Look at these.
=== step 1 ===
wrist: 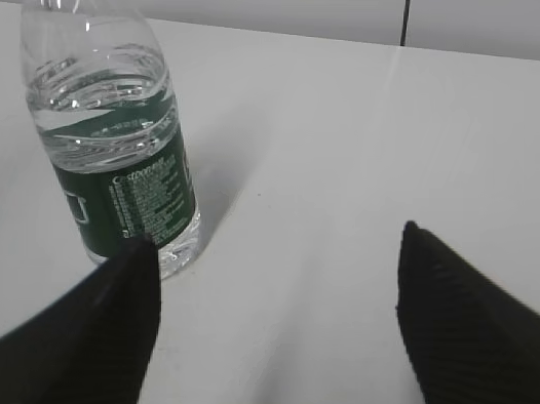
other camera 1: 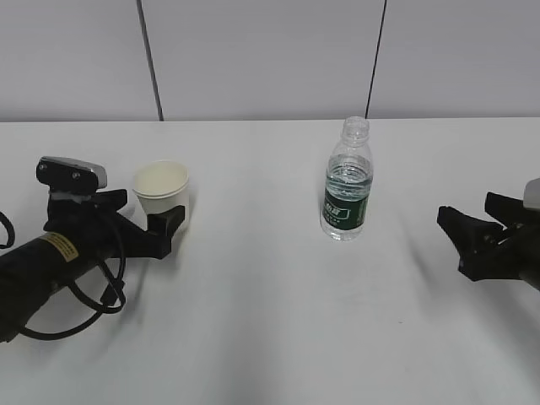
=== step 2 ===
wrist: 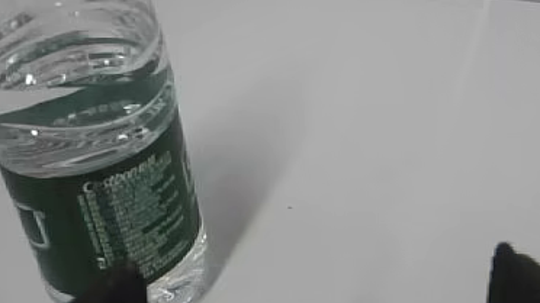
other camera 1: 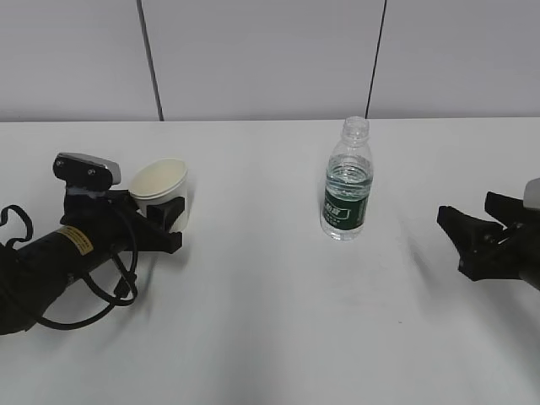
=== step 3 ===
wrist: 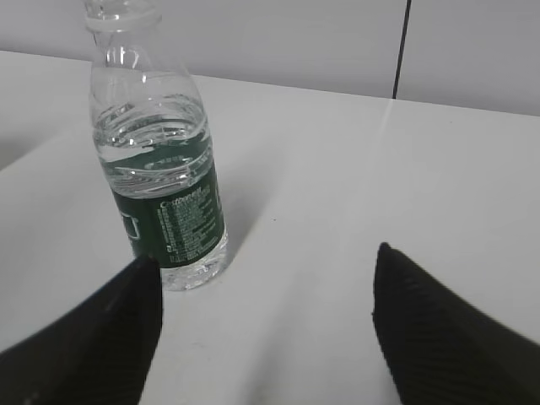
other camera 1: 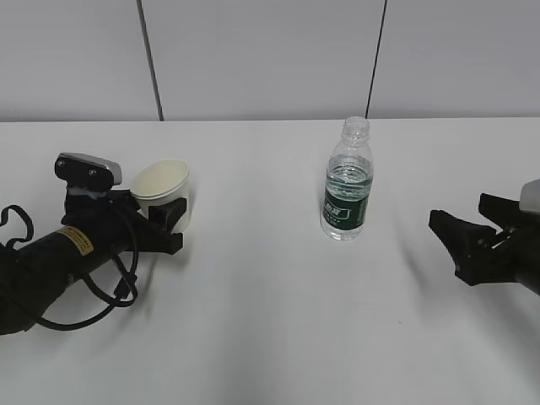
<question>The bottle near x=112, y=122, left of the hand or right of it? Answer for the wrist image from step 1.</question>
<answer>left</answer>
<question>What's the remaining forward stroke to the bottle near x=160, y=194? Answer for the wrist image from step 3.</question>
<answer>89 mm</answer>
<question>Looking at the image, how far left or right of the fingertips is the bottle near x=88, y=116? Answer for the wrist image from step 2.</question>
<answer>63 mm left</answer>
